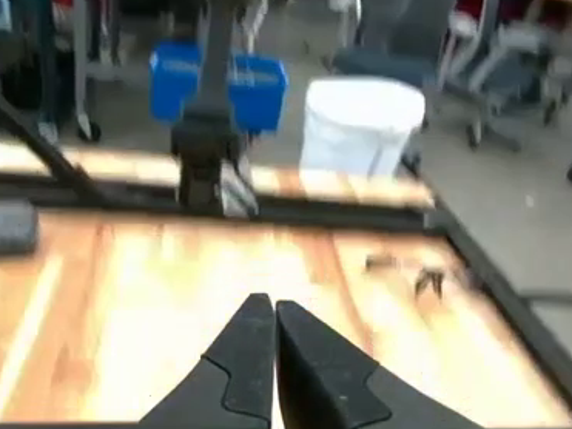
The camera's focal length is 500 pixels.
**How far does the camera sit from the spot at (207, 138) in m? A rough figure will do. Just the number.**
0.6

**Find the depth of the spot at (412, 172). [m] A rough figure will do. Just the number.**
2.9

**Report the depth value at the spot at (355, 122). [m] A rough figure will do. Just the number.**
1.7

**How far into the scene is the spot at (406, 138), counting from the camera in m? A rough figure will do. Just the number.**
1.9

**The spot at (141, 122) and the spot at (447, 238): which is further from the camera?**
spot at (141, 122)

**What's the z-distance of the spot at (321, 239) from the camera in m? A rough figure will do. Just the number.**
0.7

